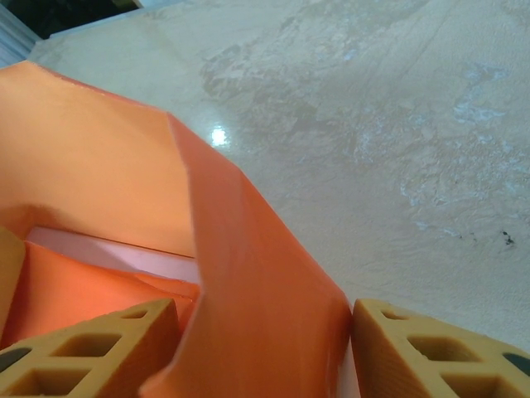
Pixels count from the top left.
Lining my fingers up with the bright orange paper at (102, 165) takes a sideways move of 5.1 centimetres left.
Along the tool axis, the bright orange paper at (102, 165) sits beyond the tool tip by 2.4 centimetres.
